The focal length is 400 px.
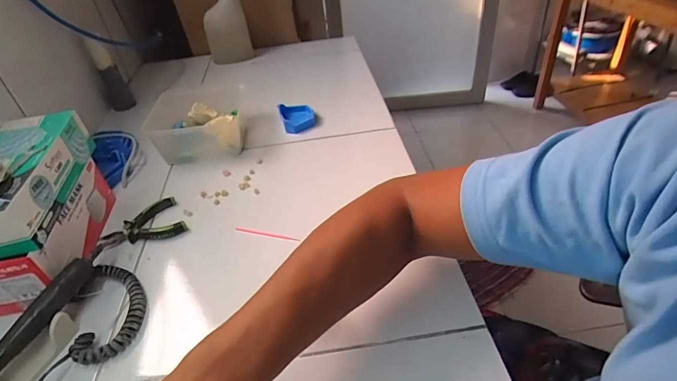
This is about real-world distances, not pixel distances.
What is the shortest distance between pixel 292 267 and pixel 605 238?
236mm

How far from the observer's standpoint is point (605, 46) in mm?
1921

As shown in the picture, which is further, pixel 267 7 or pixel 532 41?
pixel 532 41

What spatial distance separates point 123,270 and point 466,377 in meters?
0.411

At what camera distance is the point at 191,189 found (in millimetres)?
616

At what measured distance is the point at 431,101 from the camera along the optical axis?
2014mm

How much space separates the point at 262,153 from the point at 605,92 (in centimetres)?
173.8

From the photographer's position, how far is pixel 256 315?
11.95 inches

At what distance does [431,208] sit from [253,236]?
26.6cm

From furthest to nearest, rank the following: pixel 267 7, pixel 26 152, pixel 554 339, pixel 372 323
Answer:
pixel 267 7 → pixel 554 339 → pixel 26 152 → pixel 372 323

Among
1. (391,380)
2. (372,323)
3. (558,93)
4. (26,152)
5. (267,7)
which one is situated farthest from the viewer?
(558,93)

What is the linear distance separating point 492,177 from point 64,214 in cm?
48.8

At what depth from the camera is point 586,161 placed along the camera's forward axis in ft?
0.930

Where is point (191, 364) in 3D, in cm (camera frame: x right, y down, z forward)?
(-10.4, 12.3, 28.0)

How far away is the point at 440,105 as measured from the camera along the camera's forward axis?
202.2 cm

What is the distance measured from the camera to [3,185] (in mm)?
410

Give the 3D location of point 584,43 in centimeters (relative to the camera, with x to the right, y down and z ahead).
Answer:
(115.2, -68.9, 185.1)

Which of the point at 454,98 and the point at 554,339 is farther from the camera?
the point at 454,98

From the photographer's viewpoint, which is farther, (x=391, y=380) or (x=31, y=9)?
(x=31, y=9)

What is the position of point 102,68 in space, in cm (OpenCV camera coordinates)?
(-46.9, -24.3, 78.6)

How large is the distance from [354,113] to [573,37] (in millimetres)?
1286

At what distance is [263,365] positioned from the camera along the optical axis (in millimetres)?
290

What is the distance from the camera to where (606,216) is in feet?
0.895
